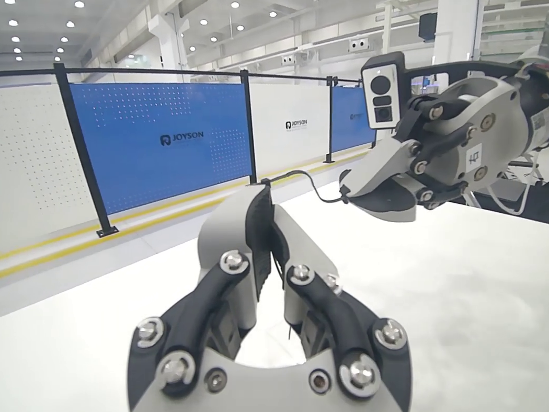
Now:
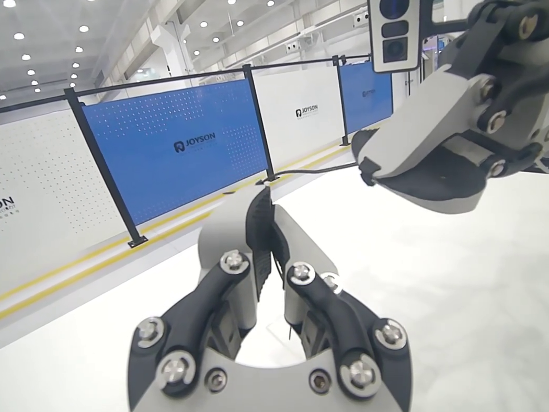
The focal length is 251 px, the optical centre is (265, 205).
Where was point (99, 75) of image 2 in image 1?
[87, 53]
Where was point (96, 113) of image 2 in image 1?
[84, 93]
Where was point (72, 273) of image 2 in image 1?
[32, 257]
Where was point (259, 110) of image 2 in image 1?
[250, 117]
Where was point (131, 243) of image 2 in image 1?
[100, 232]
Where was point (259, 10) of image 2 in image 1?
[260, 19]
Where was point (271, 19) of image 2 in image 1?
[271, 29]
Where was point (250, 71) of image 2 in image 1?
[246, 77]
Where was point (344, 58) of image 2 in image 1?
[337, 79]
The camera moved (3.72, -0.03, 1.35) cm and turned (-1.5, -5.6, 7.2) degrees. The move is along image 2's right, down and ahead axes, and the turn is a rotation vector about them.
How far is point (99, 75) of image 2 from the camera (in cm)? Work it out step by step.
Same point in image 1: (87, 53)
Lens distortion: too large to triangulate
Depth ≈ 619.8 cm
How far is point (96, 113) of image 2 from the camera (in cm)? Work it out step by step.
Same point in image 1: (84, 93)
Lens distortion: too large to triangulate
Depth ≈ 164.1 cm
